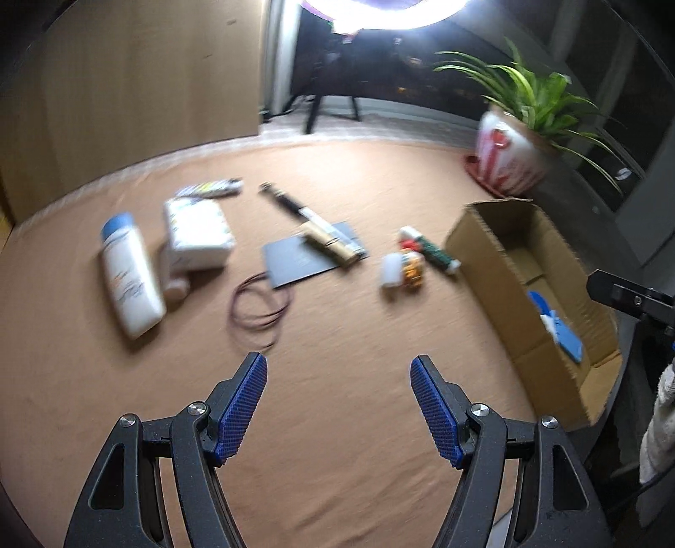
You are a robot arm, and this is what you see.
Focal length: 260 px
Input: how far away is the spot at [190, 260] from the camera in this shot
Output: 7.3in
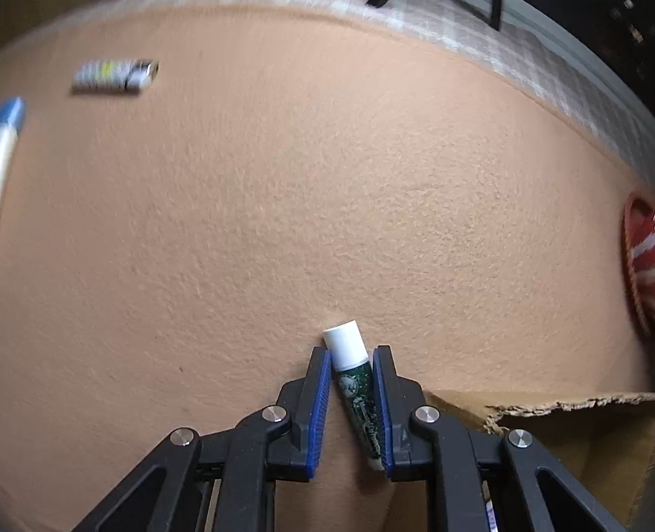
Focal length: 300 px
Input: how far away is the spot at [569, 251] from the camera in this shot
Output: 6.4in
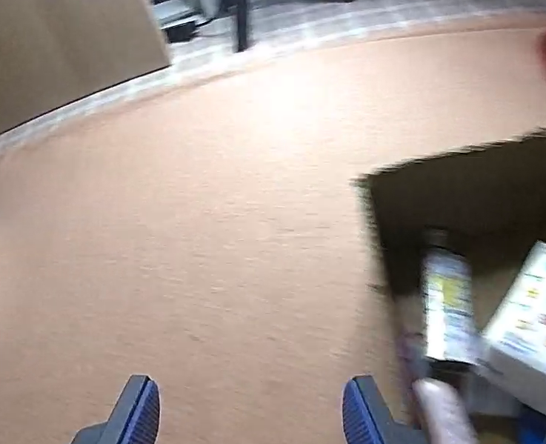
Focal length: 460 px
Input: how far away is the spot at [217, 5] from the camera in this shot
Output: 20.8in
